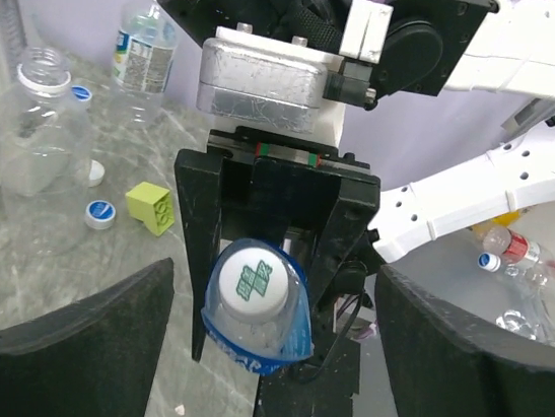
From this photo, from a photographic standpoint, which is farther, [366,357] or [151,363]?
[366,357]

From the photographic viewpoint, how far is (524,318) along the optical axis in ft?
2.16

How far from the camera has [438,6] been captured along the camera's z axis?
204mm

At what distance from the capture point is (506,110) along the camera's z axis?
2.044ft

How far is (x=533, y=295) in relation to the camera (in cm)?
70.9

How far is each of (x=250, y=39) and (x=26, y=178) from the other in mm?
267

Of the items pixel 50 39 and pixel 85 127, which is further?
pixel 50 39

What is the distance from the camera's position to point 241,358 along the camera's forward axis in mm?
194

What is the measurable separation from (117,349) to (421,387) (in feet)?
0.25

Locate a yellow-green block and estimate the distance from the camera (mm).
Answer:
(151, 205), 440 mm

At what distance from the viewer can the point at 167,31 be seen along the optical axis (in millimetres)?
464

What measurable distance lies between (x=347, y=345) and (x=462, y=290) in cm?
28.3

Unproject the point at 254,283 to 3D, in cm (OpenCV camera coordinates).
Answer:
(-1.0, 3.1, 16.4)

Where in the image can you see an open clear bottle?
[38,151]

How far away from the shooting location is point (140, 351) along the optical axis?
11.6 cm

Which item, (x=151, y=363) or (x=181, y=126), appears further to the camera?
(x=181, y=126)

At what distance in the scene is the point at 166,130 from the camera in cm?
58.5

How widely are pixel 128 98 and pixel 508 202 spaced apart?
0.45 m

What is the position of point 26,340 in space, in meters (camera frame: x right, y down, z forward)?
(-0.048, 0.025, 0.076)
